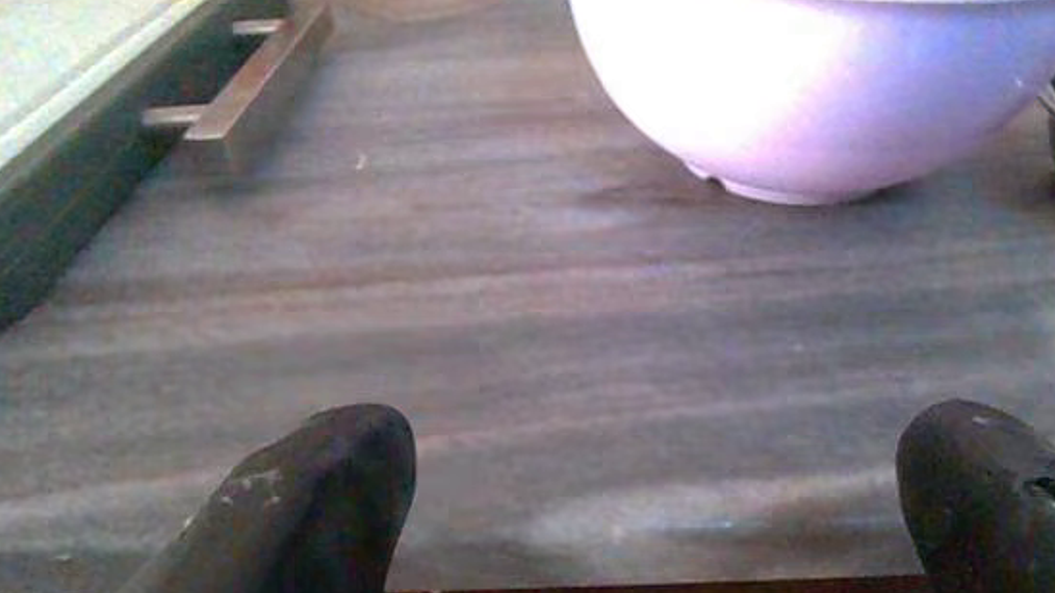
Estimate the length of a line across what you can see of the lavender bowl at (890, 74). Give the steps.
Physical size ≈ 10.7 cm
Edge pixels: (595, 74), (1054, 74)
Size in pixels = 1054 - 595 = 459 px
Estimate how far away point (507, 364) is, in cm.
16.3
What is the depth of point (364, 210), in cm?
21.3
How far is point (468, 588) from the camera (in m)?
0.12
